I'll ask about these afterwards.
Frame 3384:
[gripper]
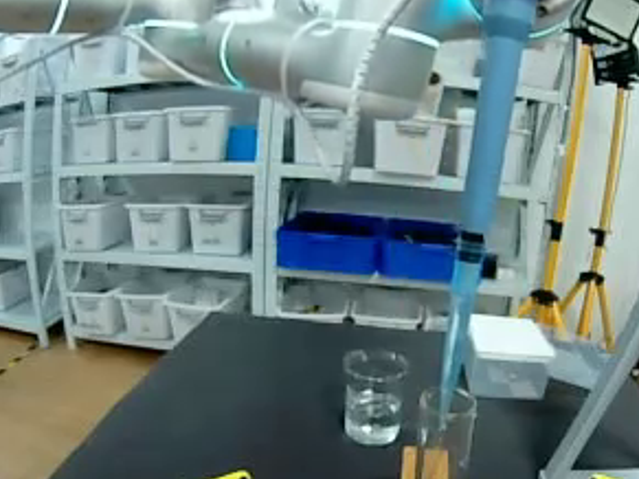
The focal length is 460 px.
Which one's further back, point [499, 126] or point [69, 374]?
point [69, 374]

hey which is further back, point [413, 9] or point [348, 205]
point [348, 205]

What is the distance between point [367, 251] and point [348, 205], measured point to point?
2.1 feet

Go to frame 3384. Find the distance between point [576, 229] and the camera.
7.1 feet

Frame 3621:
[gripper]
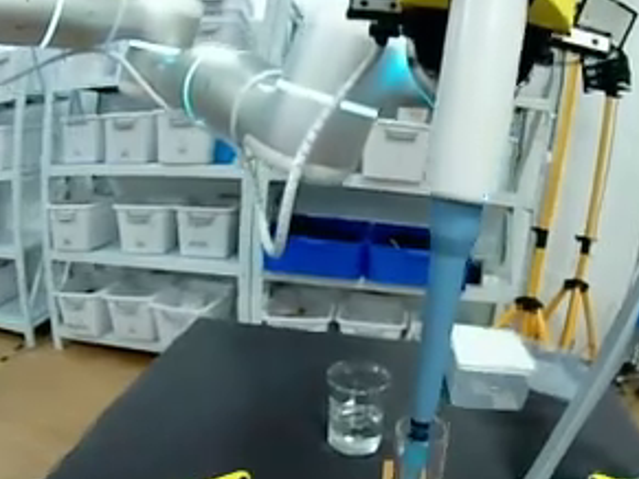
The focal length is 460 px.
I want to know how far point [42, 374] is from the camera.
6.5 feet

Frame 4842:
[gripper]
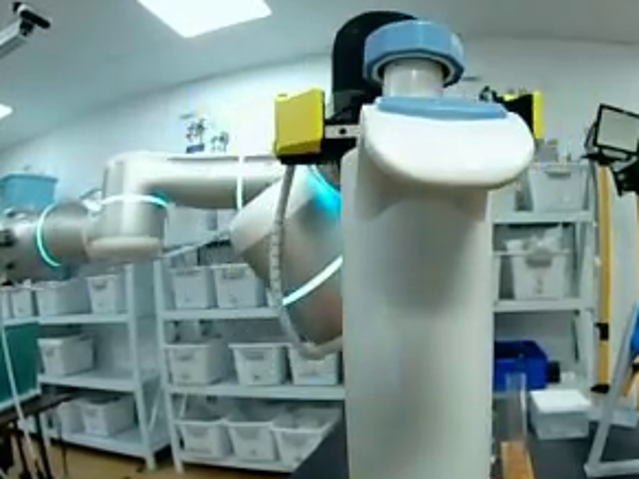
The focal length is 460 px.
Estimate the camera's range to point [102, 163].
11.6 feet

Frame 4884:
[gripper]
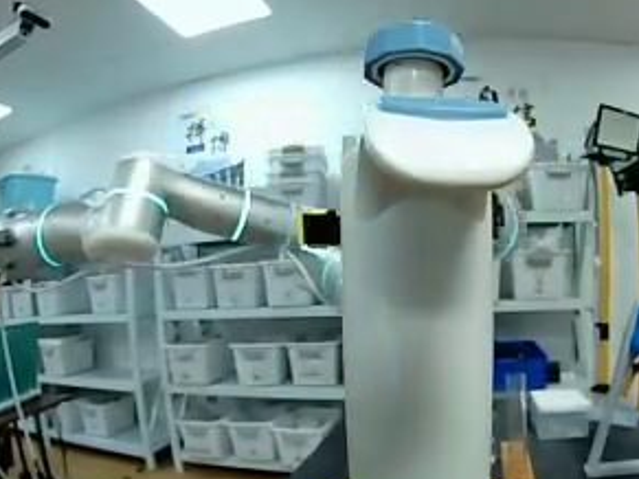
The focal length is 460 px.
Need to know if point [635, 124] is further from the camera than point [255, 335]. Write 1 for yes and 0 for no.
0

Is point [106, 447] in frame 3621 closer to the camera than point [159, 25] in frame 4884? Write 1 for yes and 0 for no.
1

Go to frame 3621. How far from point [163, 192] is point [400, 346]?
6.8 feet

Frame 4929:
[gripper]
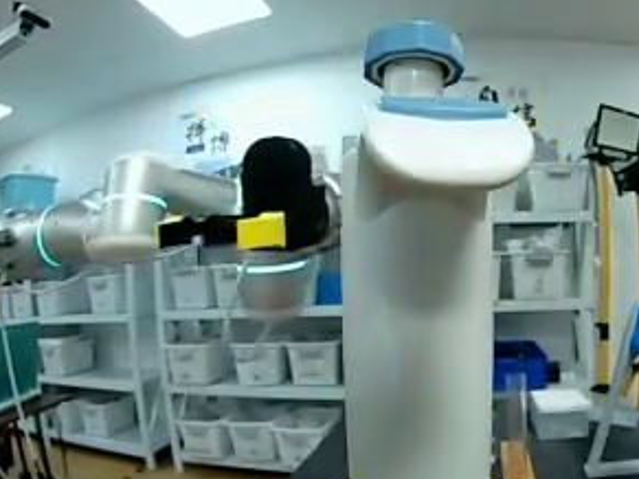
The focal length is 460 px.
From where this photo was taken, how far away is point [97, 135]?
11.8 feet

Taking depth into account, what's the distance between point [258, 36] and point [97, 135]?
5.6 feet

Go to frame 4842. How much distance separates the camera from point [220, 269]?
8.1 feet

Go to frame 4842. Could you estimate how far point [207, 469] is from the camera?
8.2 feet

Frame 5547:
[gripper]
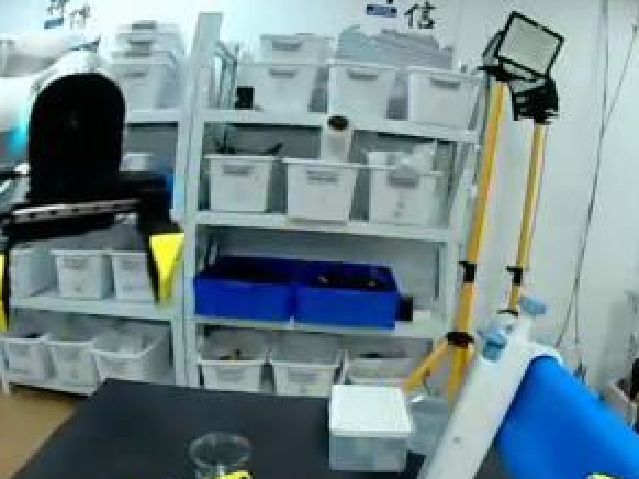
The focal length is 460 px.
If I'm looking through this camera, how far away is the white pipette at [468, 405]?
0.9 feet

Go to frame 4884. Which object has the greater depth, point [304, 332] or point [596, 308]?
point [304, 332]

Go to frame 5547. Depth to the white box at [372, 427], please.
1.8 feet

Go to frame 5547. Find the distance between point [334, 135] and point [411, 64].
3.0 feet

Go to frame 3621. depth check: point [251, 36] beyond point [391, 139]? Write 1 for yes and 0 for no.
1

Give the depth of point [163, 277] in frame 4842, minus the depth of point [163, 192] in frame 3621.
1.2 feet

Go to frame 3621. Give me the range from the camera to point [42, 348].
7.4 feet

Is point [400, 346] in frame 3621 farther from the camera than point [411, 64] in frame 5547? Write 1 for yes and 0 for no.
0

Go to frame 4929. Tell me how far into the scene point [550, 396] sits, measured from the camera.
2.6 feet

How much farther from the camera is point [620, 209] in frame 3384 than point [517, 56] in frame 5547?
1.9 feet

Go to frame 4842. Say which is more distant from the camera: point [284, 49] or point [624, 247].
point [284, 49]

